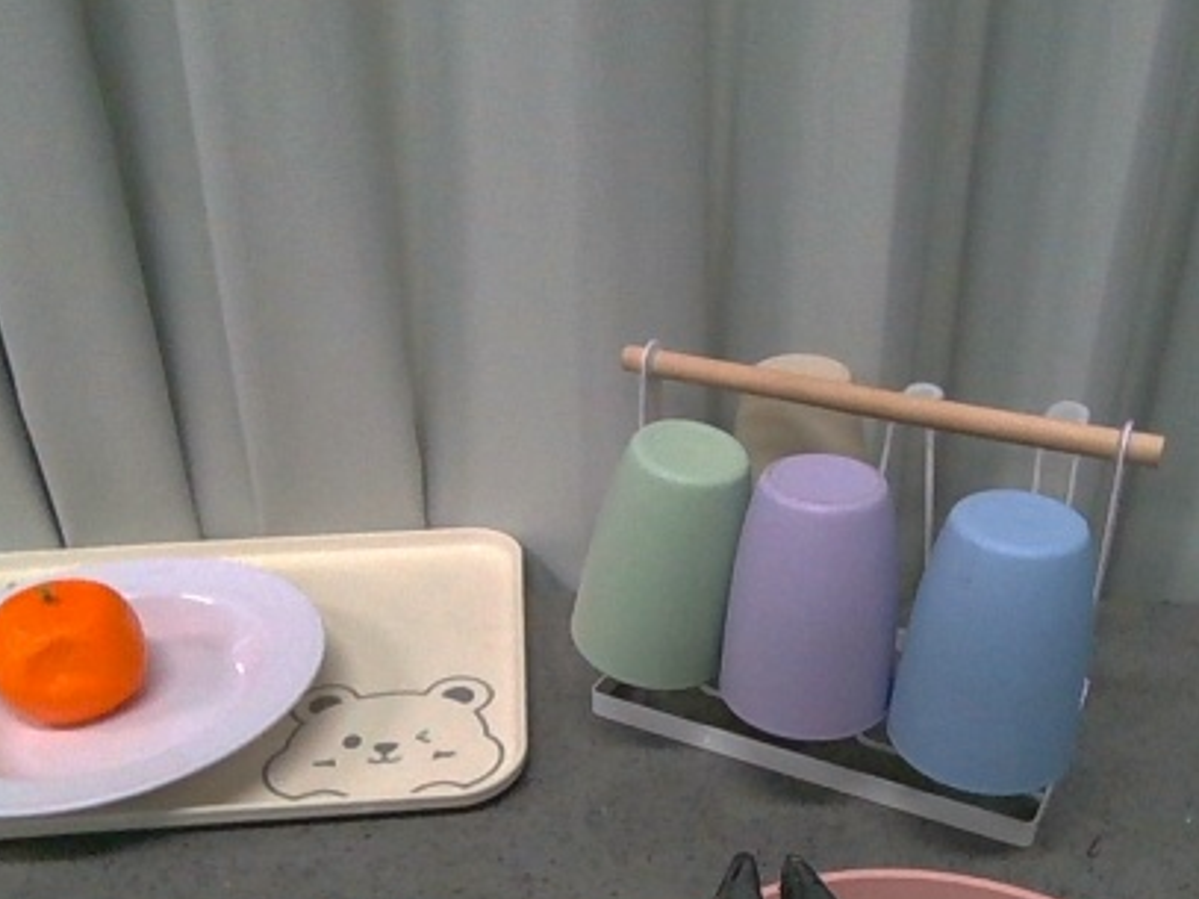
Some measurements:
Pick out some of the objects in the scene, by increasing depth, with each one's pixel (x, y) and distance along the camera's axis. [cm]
blue cup: [991, 670], 44.9 cm
purple cup: [808, 652], 48.5 cm
green plastic cup: [652, 602], 51.7 cm
cup drying rack: [864, 767], 55.2 cm
beige cup: [770, 428], 58.0 cm

